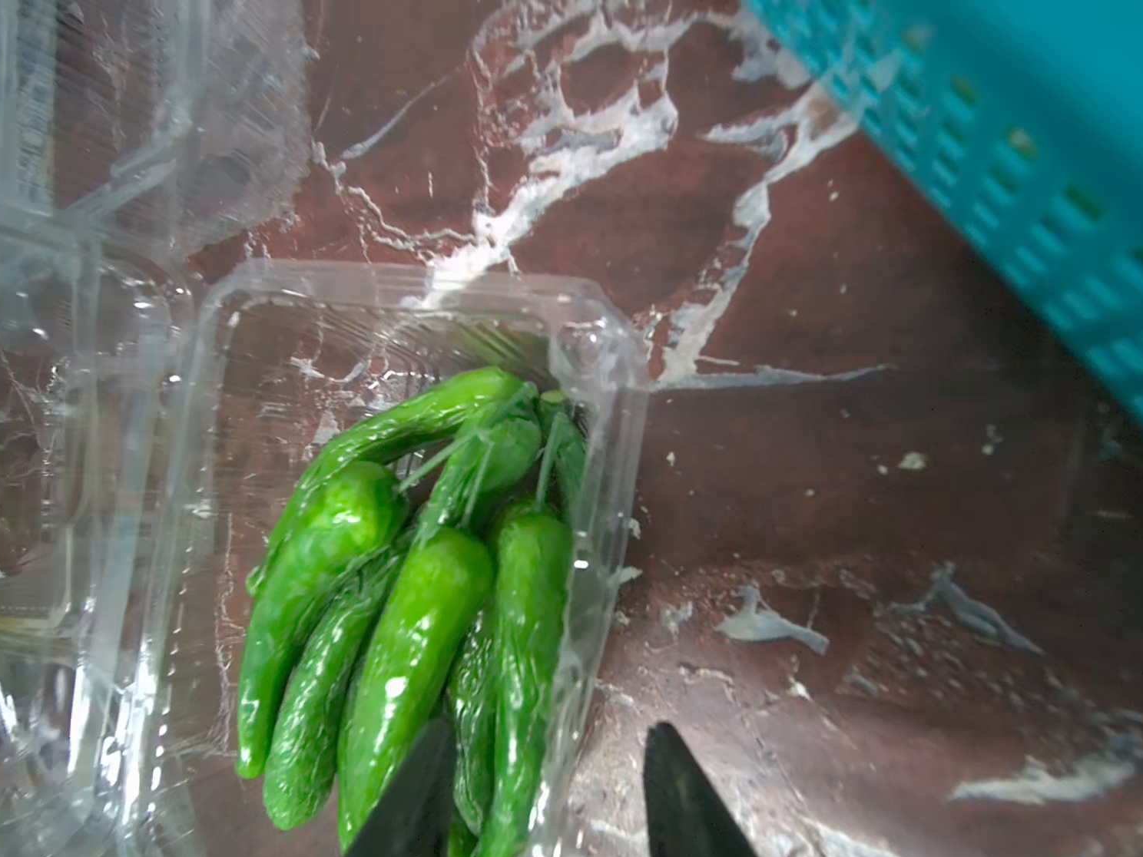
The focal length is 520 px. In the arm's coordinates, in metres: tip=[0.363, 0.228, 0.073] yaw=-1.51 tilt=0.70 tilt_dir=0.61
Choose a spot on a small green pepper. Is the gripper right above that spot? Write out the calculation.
Small green pepper: at (446, 577)
Spot straight below the gripper: (629, 667)
Offset right in the picture ≈ -0.034 m
Offset up in the picture ≈ 0.026 m
Picture right, in the arm's axes = (cos(yaw), sin(yaw)) = (cos(-1.51), sin(-1.51)) = (0.061, -0.998)
Picture up, in the arm's axes = (-sin(yaw), cos(yaw)) = (0.998, 0.061)
Move = offset right × picture right + offset up × picture up = -0.034 × (0.061, -0.998) + 0.026 × (0.998, 0.061) = (0.024, 0.036) m
New position = tip + move = (0.363, 0.228) + (0.024, 0.036) = (0.387, 0.264) m
Length of the move = √(0.024² + 0.036²) = 0.043 m
Lined up (within 0.02 m)? 0.043 ≥ 0.02, so no
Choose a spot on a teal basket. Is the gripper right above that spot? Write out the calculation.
Teal basket: at (1081, 203)
Spot straight below the gripper: (629, 667)
Offset right in the picture ≈ 0.080 m
Offset up in the picture ≈ 0.078 m
Picture right, in the arm's axes = (cos(yaw), sin(yaw)) = (cos(-1.51), sin(-1.51)) = (0.061, -0.998)
Picture up, in the arm's axes = (-sin(yaw), cos(yaw)) = (0.998, 0.061)
Move = offset right × picture right + offset up × picture up = 0.080 × (0.061, -0.998) + 0.078 × (0.998, 0.061) = (0.083, -0.075) m
New position = tip + move = (0.363, 0.228) + (0.083, -0.075) = (0.446, 0.153) m
Length of the move = √(0.083² + (-0.075)²) = 0.112 m
Lined up (within 0.02 m)? 0.112 ≥ 0.02, so no
